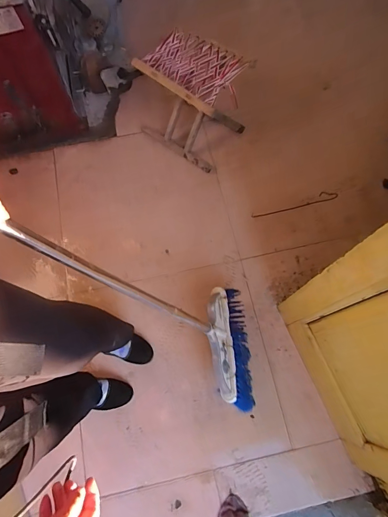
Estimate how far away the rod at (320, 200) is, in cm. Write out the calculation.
Edges: (251, 215), (338, 193)
Actual size ≈ 33.1 cm
Size in the image = √((338 - 251)² + (215 - 193)²) = 90 px
Focal length ≈ 330 px
Depth = focal length · actual size / size in the image = 330 · 33.1 / 90 = 121.4 cm
